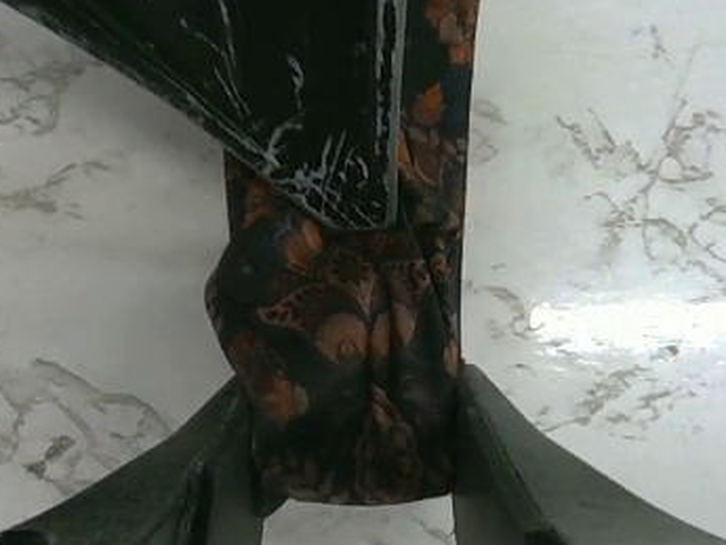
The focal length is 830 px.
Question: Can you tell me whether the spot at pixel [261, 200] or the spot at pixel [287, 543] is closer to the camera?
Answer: the spot at pixel [261, 200]

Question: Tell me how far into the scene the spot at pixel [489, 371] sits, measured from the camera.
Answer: 16.7 cm

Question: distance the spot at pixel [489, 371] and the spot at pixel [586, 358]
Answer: 1.9 cm

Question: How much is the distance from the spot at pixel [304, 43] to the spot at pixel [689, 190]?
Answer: 8.3 cm

